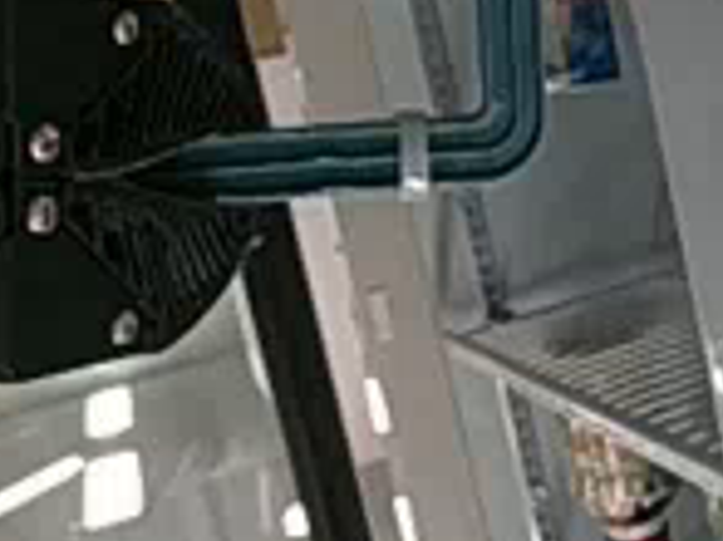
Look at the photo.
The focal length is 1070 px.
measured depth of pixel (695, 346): 56 cm.
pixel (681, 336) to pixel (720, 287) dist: 36 cm.
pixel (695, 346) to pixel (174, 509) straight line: 44 cm.
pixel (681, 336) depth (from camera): 59 cm.
